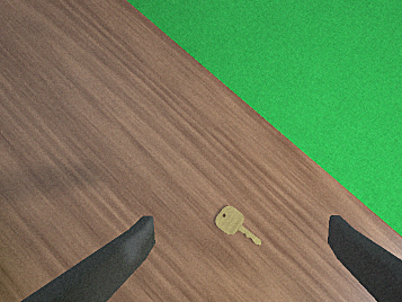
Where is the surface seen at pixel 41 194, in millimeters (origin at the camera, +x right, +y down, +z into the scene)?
(-178, 51, 380)

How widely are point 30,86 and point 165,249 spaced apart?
0.885 ft

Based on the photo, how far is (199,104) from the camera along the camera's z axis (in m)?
0.388

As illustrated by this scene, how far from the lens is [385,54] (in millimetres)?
1131

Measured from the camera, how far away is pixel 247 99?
115.5 cm

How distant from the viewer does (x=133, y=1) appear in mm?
1363

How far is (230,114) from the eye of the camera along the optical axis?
1.240 feet

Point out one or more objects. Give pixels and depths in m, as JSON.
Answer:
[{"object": "key", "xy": [233, 223], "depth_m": 0.334}]

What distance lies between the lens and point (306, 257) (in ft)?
1.030

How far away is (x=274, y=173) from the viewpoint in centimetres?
34.7

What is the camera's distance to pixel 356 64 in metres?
1.135

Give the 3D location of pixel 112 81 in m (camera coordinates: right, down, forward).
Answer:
(-0.107, -0.084, 0.415)
